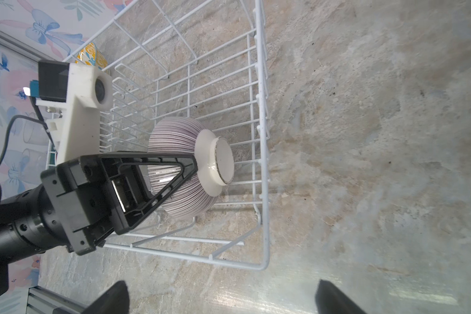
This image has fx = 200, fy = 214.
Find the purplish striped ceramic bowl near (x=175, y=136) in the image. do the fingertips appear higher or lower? Lower.
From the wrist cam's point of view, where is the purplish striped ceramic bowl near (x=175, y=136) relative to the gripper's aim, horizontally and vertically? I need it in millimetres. 46 mm left / 32 mm up.
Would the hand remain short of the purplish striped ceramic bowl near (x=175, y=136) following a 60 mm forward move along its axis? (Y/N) Y.
